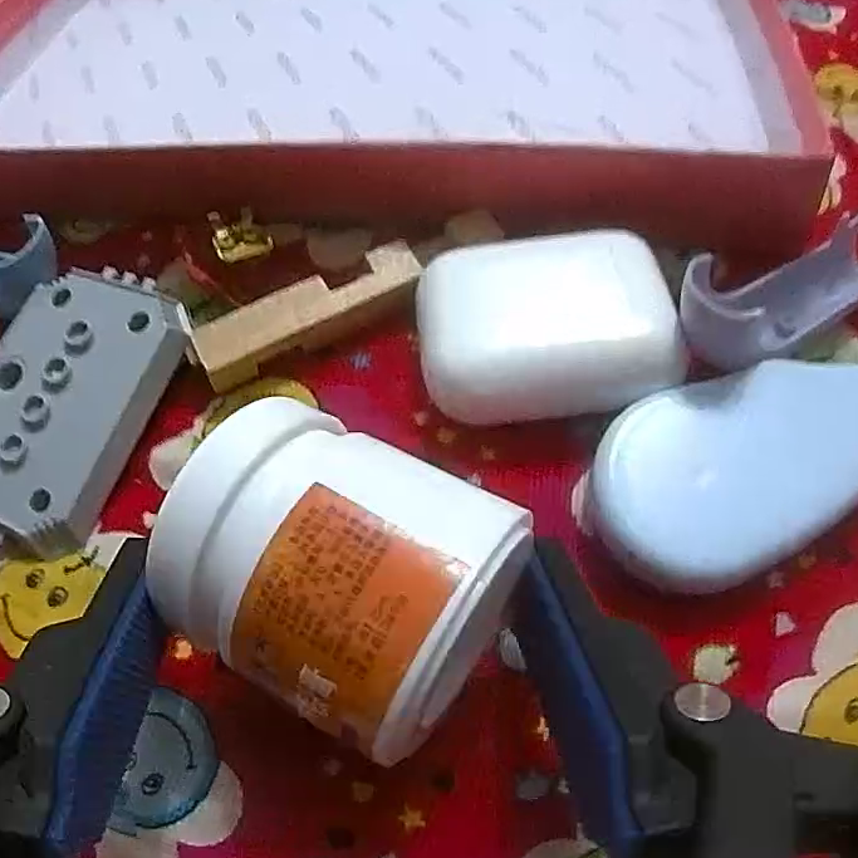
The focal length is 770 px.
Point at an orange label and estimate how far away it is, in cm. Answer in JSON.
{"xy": [336, 613], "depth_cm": 8.8}
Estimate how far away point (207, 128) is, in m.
0.234
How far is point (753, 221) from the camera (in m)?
0.166
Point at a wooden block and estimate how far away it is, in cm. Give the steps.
Pixel: (308, 313)
Edges: (200, 363), (421, 267)
Size in pixels = sqrt((421 - 200)**2 + (363 - 267)**2) = 241 px
Physical size ~ 5.3 cm
Distance from the camera = focal length * physical size / size in pixels = 770 * 5.3 / 241 = 16.9 cm
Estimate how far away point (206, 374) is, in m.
0.176
